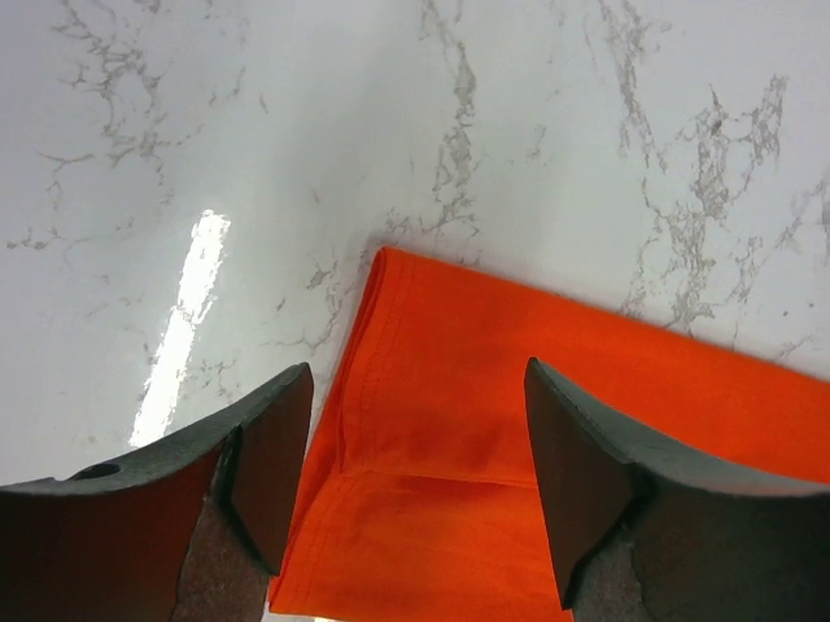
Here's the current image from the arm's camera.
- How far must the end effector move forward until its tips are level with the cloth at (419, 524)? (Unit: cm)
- 0.9 cm
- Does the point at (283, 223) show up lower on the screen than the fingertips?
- no
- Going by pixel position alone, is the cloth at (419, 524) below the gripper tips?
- yes
